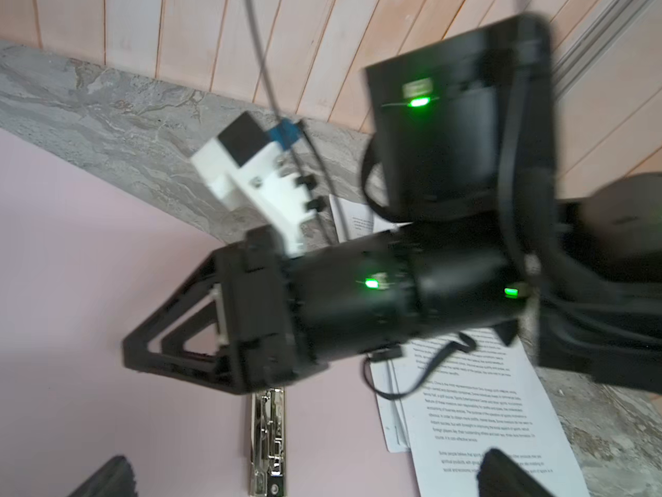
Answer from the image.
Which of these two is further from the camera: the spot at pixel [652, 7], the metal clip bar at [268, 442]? The spot at pixel [652, 7].
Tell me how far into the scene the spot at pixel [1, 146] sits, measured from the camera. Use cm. 31.0 cm.
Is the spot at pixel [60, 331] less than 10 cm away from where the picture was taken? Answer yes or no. No.
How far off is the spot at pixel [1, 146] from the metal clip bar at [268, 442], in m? 0.348 m.
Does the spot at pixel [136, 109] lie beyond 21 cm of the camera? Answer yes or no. Yes.
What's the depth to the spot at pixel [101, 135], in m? 0.370 m.
